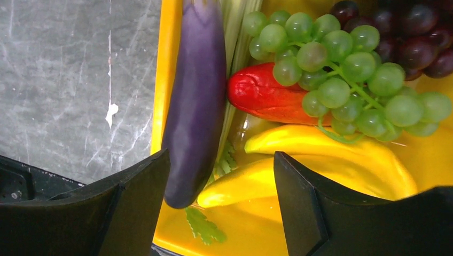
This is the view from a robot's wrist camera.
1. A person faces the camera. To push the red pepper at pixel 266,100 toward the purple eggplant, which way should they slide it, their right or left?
right
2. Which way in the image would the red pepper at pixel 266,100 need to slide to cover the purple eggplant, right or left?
left
